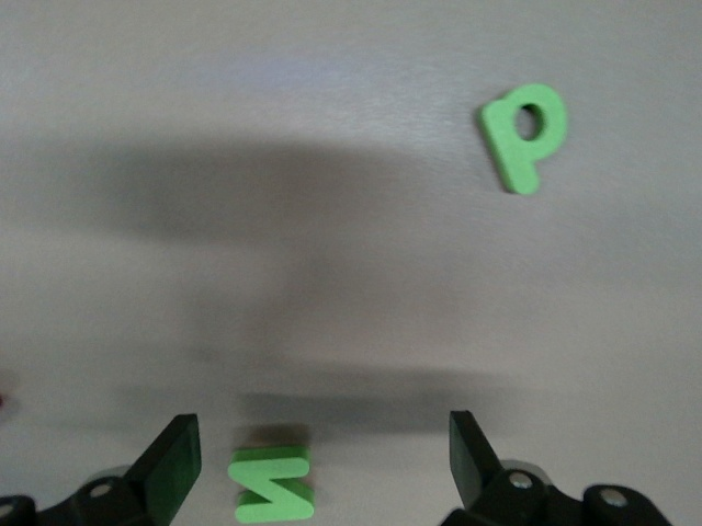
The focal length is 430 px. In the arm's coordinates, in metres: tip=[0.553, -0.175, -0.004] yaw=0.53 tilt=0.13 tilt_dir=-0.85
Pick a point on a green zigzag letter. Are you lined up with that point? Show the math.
Green zigzag letter: pixel (272, 486)
Where the gripper would land: (325, 416)
Gap right in the picture ~ -0.021 m
Gap up in the picture ~ -0.025 m
Picture right, in the arm's axes = (cos(yaw), sin(yaw)) = (cos(0.53), sin(0.53)) = (0.863, 0.506)
Picture up, in the arm's axes = (-sin(yaw), cos(yaw)) = (-0.506, 0.863)
Move = gap right * picture right + gap up * picture up = -0.021 * (0.863, 0.506) + (-0.025) * (-0.506, 0.863) = (-0.005, -0.032) m
Goal = tip + move = (0.553, -0.175) + (-0.005, -0.032) = (0.548, -0.207) m
Length of the move = sqrt((-0.005)**2 + (-0.032)**2) = 0.032 m
Lined up (within 0.02 m)? 0.032 >= 0.02, so no
